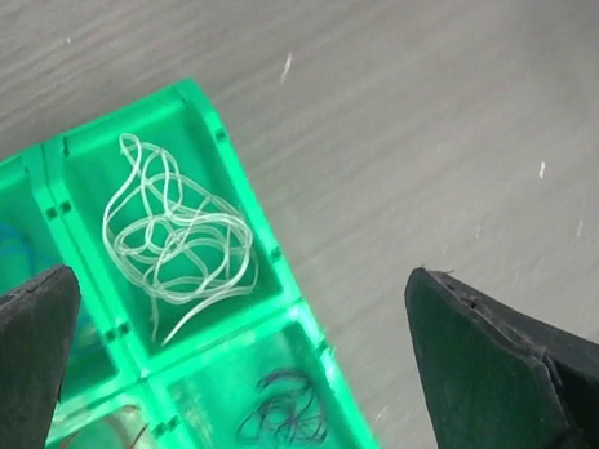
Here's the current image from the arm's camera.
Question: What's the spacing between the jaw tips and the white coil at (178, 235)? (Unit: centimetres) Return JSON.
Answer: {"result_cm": 28.8}

